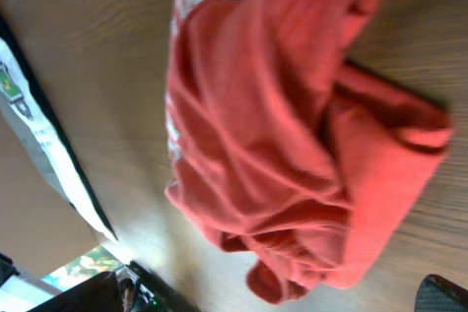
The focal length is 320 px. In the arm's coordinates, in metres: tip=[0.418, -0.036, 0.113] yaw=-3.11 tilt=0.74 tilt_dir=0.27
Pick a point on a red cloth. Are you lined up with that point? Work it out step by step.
Red cloth: at (307, 145)
Where the gripper would land if lowered vertically: (403, 160)
Offset right in the image ≈ -0.037 m
Offset up in the image ≈ 0.007 m
Image right, in the arm's axes = (cos(yaw), sin(yaw)) = (cos(-3.11), sin(-3.11)) = (-1.000, -0.032)
Image up, in the arm's axes = (-sin(yaw), cos(yaw)) = (0.032, -1.000)
Move = offset right × image right + offset up × image up = -0.037 × (-1.000, -0.032) + 0.007 × (0.032, -1.000) = (0.037, -0.006) m
New position = tip + move = (0.418, -0.036) + (0.037, -0.006) = (0.455, -0.042) m
Distance to move = √(0.037² + (-0.006)²) = 0.037 m
Lined up (within 0.02 m)? 0.037 ≥ 0.02, so no
